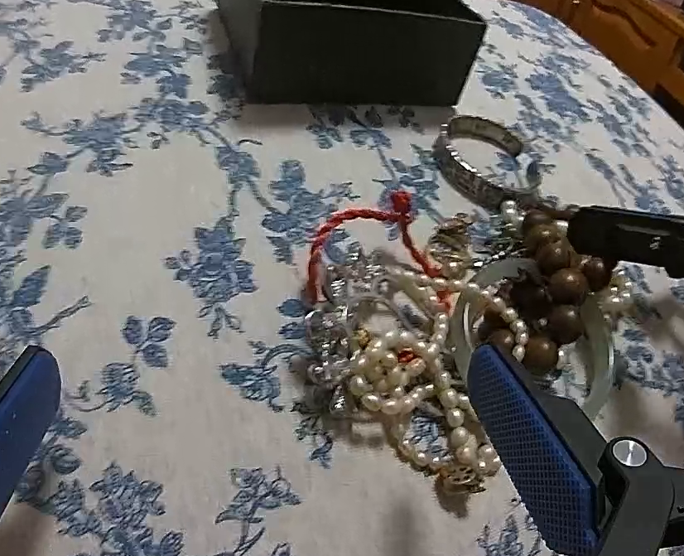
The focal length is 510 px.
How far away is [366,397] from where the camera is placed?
14.6 centimetres

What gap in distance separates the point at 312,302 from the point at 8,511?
0.119 metres

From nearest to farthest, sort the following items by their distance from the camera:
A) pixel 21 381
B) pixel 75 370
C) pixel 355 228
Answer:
pixel 21 381 → pixel 75 370 → pixel 355 228

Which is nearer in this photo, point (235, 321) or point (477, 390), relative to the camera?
point (477, 390)

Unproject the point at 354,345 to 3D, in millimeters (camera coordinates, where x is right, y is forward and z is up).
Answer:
(4, 159, -21)

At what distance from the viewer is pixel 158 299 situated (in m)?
0.163

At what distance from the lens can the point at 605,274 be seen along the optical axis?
19.3 cm

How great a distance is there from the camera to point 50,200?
0.573 ft

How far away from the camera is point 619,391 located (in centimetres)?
18.7

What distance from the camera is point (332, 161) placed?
0.754 feet

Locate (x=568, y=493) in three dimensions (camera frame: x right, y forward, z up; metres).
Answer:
(0.039, 0.074, -0.037)

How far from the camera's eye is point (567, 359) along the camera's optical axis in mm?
191

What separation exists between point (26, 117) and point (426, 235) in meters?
0.193

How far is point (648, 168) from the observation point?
0.314 meters

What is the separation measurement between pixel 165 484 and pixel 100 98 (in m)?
0.187

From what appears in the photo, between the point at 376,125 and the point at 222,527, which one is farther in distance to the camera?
the point at 376,125

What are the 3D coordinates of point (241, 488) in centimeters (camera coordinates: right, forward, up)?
(-2.6, 13.3, -6.0)

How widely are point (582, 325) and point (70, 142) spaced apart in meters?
0.226

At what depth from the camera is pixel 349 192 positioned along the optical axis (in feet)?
0.721

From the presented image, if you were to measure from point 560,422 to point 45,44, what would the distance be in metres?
0.309

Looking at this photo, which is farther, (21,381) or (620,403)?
(620,403)

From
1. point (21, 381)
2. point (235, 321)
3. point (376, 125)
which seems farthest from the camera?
point (376, 125)
